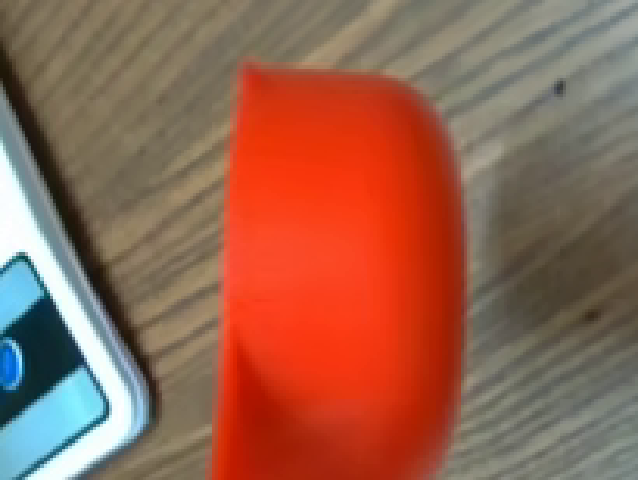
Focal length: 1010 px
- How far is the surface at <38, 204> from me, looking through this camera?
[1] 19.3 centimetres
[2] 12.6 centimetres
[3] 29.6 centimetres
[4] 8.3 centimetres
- 3
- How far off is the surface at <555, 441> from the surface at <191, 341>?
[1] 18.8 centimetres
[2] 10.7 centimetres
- 2
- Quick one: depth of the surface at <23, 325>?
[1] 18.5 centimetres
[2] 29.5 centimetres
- 2
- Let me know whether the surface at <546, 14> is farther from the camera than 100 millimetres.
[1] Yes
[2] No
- 1
